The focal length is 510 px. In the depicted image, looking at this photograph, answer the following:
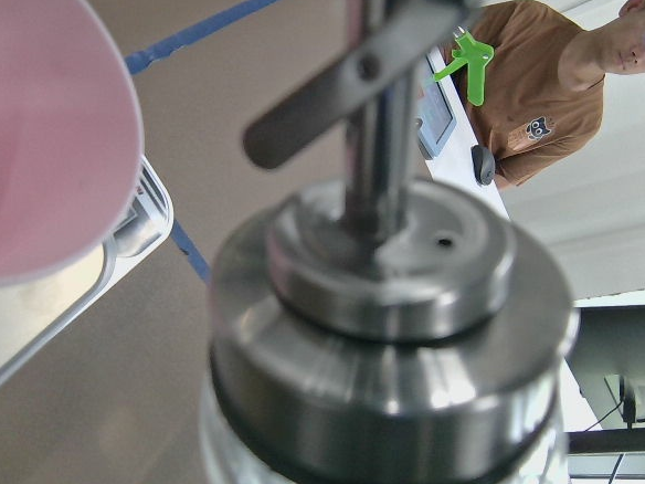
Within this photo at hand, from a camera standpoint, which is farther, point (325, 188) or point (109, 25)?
point (109, 25)

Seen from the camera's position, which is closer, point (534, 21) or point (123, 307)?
point (123, 307)

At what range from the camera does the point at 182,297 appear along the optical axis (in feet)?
0.896

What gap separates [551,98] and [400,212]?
1433mm

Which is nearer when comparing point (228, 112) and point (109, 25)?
point (109, 25)

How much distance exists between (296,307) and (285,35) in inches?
14.17

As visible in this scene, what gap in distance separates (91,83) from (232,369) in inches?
3.11

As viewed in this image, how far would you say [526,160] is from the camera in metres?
1.483

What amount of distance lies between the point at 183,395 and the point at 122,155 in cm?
17.4

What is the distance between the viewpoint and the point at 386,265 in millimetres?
125

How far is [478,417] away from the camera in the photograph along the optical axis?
4.61 inches

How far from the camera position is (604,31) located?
4.165ft

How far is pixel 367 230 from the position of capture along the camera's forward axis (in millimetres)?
132

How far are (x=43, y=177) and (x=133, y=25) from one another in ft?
0.638

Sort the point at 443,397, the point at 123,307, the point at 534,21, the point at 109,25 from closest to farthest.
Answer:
the point at 443,397 → the point at 123,307 → the point at 109,25 → the point at 534,21

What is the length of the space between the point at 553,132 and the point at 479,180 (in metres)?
0.373

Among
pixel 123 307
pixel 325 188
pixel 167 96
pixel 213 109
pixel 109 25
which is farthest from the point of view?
pixel 213 109

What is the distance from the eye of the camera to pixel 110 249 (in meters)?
0.202

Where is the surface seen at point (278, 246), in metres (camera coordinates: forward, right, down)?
(0.130, -0.011, 0.001)

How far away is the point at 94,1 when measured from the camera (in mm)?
269

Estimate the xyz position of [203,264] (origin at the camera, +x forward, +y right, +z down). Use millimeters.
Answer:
(292, -68, 13)

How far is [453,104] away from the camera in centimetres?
115.9

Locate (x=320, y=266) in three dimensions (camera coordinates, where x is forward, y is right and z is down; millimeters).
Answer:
(123, 0, 6)
